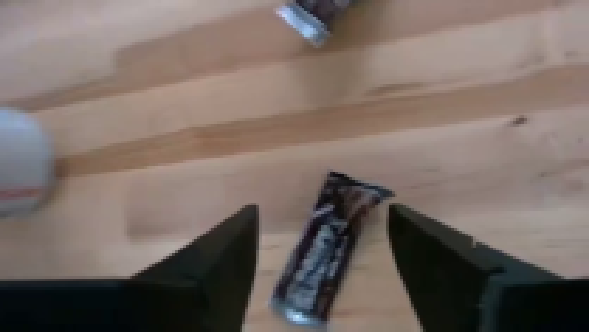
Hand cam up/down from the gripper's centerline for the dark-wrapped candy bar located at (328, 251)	down
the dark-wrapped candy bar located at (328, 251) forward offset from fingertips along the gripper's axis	1 inch
